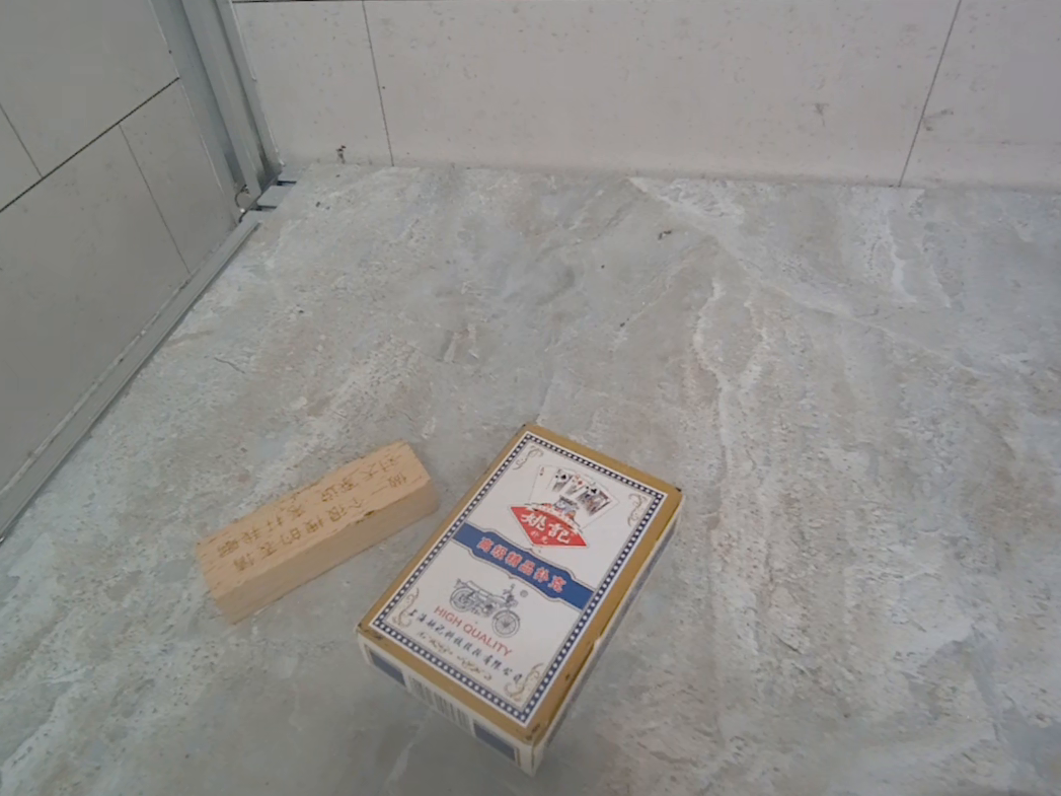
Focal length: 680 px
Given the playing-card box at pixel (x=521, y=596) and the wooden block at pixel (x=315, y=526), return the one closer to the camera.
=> The playing-card box.
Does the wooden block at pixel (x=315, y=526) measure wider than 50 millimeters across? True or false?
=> False.
